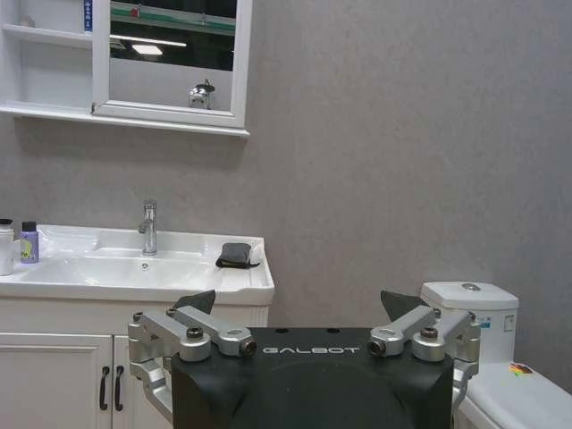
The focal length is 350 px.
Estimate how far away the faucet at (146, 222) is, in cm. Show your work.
Real size ≈ 19.7 cm
Endpoints: (146, 200), (147, 255)
Apparent size = √((147 − 146)² + (255 − 200)²) = 55 px
Depth = focal length × real size ÷ apparent size = 350 × 19.7 ÷ 55 = 125.4 cm
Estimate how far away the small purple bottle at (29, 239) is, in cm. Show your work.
Real size ≈ 12.3 cm
Endpoints: (29, 222), (29, 263)
Apparent size = 263 − 222 = 41 px
Depth = focal length × real size ÷ apparent size = 350 × 12.3 ÷ 41 = 105.0 cm
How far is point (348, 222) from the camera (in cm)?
141.4
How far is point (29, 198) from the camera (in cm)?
123.3
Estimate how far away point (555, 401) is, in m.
1.14
